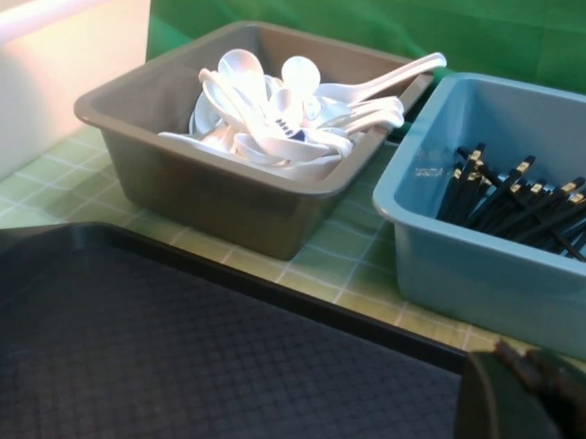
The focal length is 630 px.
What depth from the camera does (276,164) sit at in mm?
510

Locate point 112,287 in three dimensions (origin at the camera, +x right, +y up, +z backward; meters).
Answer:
(-0.132, -0.050, -0.459)

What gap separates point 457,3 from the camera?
628 millimetres

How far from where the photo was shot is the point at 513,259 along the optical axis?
38.6 cm

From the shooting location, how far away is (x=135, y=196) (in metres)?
0.548

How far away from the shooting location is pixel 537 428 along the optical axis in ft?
0.278

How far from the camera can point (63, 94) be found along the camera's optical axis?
1.990 ft

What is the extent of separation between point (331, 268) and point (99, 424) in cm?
21.8

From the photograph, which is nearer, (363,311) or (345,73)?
(363,311)

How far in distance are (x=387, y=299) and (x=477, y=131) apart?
0.247 metres

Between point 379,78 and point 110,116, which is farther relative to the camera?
point 379,78

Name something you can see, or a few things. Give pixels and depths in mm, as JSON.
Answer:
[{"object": "blue box", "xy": [517, 296], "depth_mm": 420}]

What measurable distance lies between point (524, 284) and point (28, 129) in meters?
0.443

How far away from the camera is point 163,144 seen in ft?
1.527

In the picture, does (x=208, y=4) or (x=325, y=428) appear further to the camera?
(x=208, y=4)

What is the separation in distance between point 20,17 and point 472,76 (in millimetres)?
411

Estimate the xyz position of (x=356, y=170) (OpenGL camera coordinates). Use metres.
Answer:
(0.046, 0.036, -0.463)

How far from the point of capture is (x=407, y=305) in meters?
0.474
